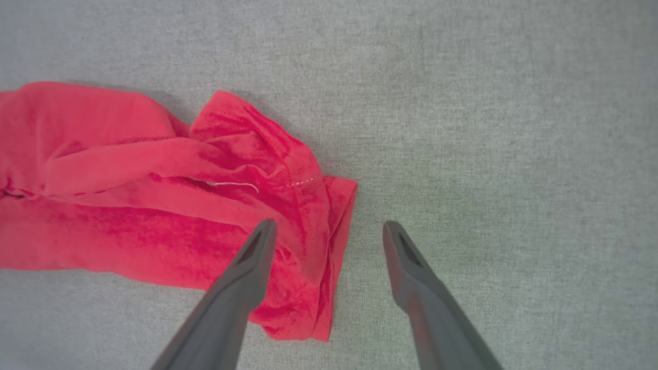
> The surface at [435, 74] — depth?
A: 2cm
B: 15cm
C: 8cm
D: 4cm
B
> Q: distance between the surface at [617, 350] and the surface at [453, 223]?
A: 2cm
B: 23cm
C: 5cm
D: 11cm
D
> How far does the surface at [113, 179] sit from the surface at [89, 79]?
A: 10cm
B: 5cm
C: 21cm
A
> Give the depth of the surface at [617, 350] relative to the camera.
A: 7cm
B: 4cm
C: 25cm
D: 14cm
D
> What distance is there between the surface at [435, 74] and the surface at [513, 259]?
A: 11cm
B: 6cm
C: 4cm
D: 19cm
A
